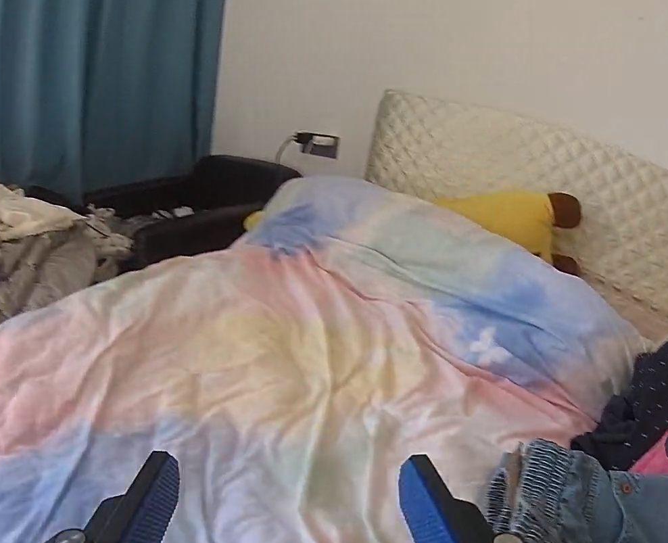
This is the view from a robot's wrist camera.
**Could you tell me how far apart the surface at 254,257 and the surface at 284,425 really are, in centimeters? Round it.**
It's about 48 cm.

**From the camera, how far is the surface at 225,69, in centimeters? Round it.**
The camera is 174 cm from the surface at 225,69.

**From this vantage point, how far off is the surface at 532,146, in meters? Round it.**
It's about 0.99 m away.

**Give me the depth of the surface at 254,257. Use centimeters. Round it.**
91 cm, roughly.

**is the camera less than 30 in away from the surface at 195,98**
No

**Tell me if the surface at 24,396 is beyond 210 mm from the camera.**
Yes

